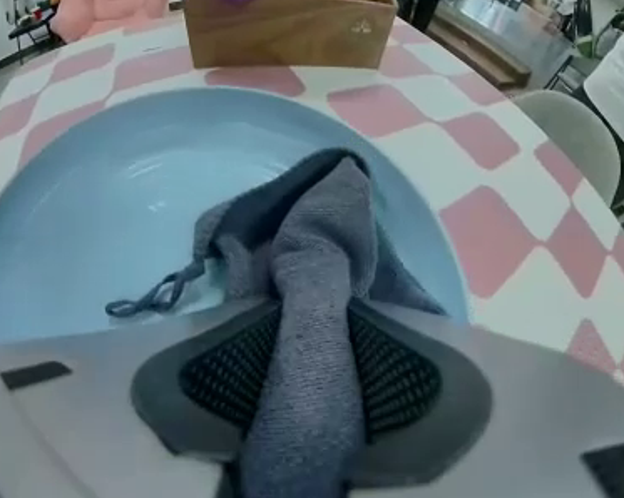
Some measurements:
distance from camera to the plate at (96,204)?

12 centimetres

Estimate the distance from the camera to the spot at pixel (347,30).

17 centimetres

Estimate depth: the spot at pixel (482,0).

263 centimetres

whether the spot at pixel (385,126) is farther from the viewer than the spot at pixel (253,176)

yes

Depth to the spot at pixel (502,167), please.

19 centimetres

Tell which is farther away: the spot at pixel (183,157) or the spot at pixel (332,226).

the spot at pixel (183,157)

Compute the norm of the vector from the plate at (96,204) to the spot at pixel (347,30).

24 centimetres

